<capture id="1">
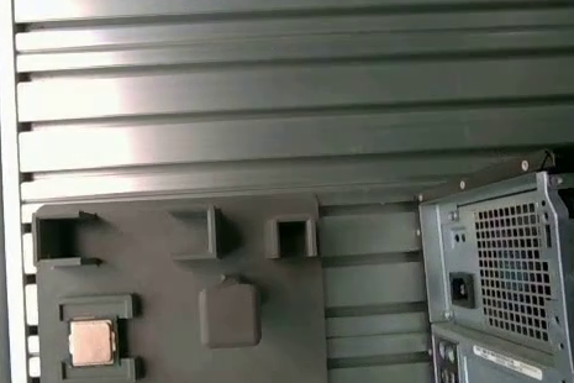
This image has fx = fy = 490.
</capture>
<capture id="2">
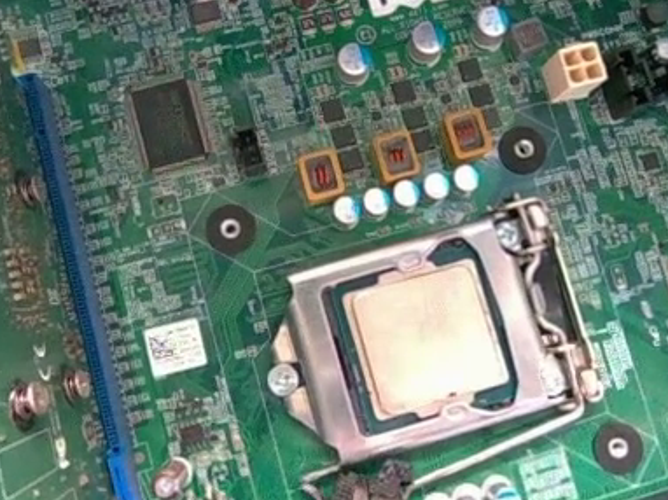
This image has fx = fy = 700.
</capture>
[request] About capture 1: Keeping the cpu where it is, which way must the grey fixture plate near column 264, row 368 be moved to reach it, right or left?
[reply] left
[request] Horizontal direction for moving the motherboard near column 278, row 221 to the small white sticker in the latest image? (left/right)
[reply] left
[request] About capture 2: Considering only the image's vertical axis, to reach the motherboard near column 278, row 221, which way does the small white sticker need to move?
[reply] up
